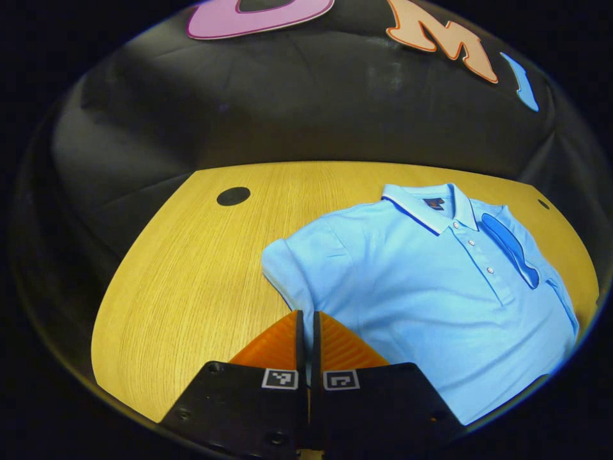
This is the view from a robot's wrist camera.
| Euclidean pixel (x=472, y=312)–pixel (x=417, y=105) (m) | 0.403 |
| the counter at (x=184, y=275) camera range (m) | 0.178 |
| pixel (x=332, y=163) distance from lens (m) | 0.381 |
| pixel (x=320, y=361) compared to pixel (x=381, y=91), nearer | pixel (x=320, y=361) |
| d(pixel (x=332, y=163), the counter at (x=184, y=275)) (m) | 0.336 |
